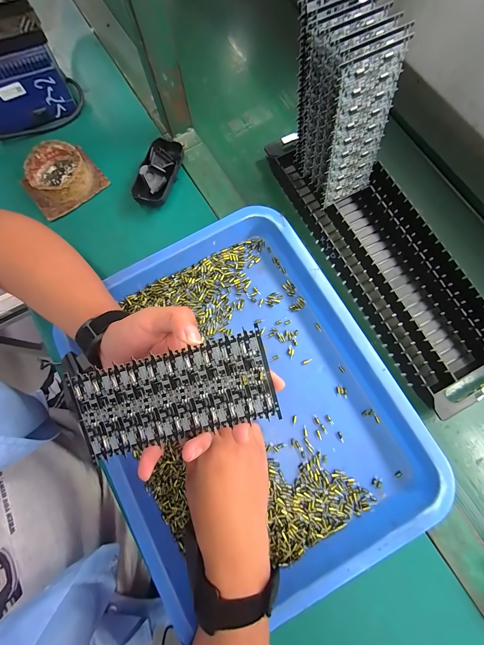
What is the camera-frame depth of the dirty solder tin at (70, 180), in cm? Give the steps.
Edge pixels: (37, 144), (81, 205)
Physical span across the view: about 11.6 cm
Span in pixels = sqrt((81 - 37)^2 + (205 - 144)^2) = 75 px
Focal length: about 270 px
Depth = focal length * physical span / span in pixels = 270 * 11.6 / 75 = 41.8 cm
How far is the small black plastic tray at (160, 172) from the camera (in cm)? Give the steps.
Edge pixels: (170, 140), (146, 206)
Physical span across the view: about 10.9 cm
Span in pixels = sqrt((170 - 146)^2 + (206 - 140)^2) = 70 px
Depth = focal length * physical span / span in pixels = 270 * 10.9 / 70 = 42.0 cm
